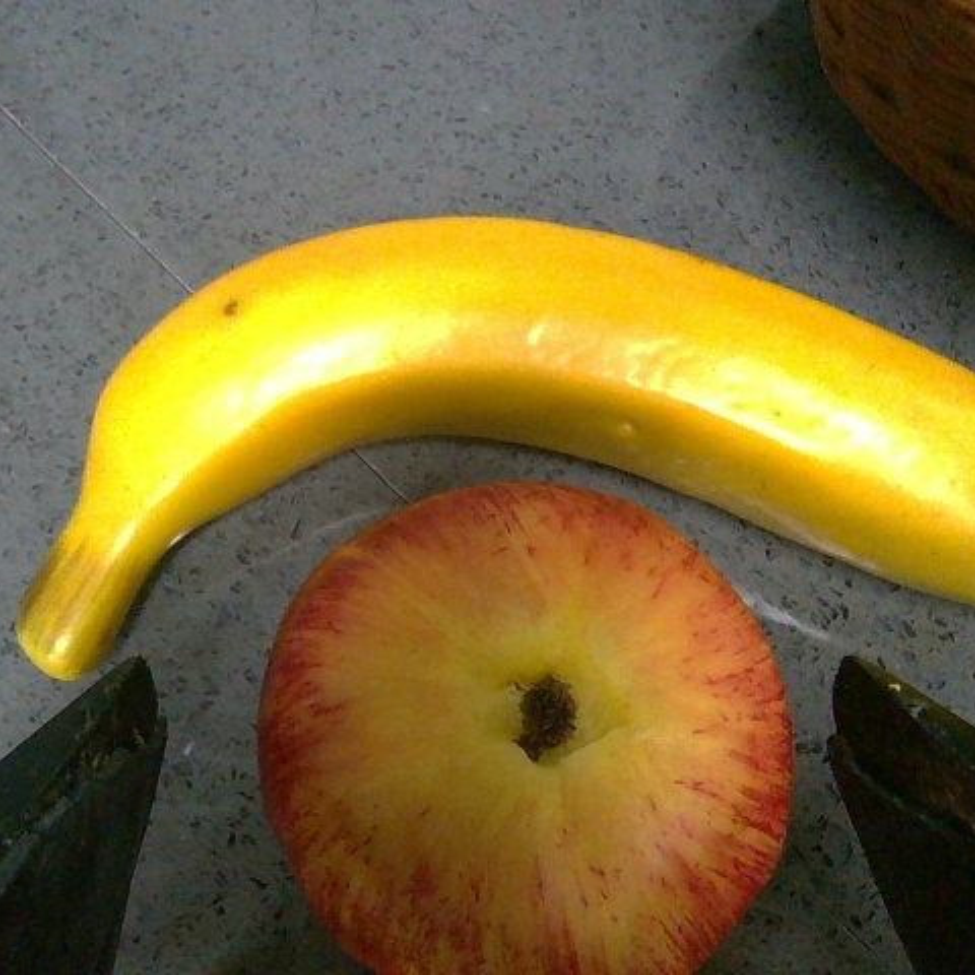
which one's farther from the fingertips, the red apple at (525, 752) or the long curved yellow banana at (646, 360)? long curved yellow banana
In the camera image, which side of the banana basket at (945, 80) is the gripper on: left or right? left
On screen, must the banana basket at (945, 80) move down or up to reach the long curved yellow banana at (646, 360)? down
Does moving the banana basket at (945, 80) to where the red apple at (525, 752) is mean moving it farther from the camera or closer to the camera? closer
